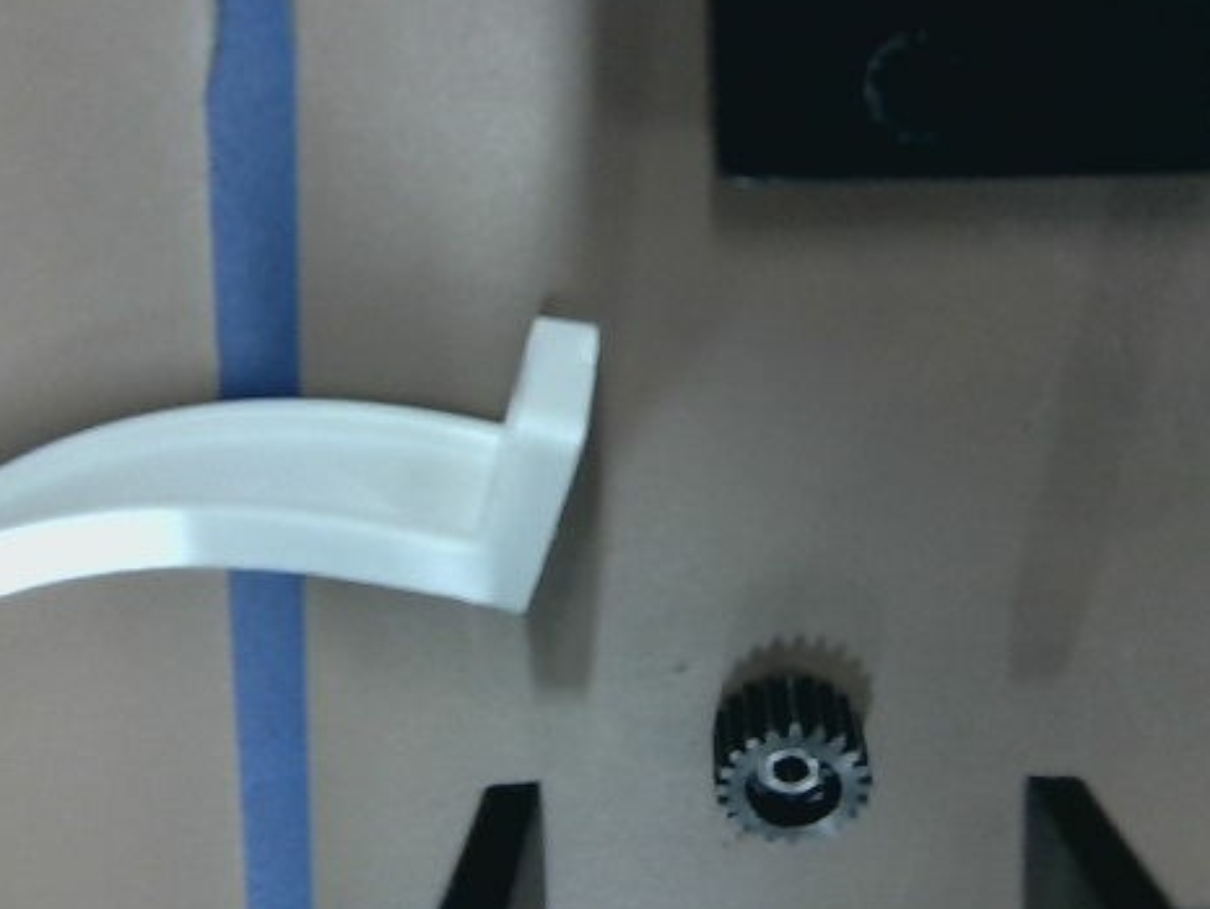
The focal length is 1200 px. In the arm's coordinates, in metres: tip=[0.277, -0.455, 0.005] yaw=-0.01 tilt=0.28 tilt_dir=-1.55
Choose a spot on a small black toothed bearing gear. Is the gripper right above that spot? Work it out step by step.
Small black toothed bearing gear: at (793, 767)
Spot straight below the gripper: (778, 816)
Error right in the image ≈ 0.002 m
Error up in the image ≈ 0.005 m
Image right, in the arm's axes = (cos(yaw), sin(yaw)) = (cos(-0.01), sin(-0.01)) = (1.000, -0.010)
Image up, in the arm's axes = (-sin(yaw), cos(yaw)) = (0.010, 1.000)
Move = error right × image right + error up × image up = 0.002 × (1.000, -0.010) + 0.005 × (0.010, 1.000) = (0.002, 0.005) m
Goal = tip + move = (0.277, -0.455) + (0.002, 0.005) = (0.279, -0.450) m
Distance to move = √(0.002² + 0.005²) = 0.005 m
Lined up (within 0.02 m)? 0.005 < 0.02, so yes
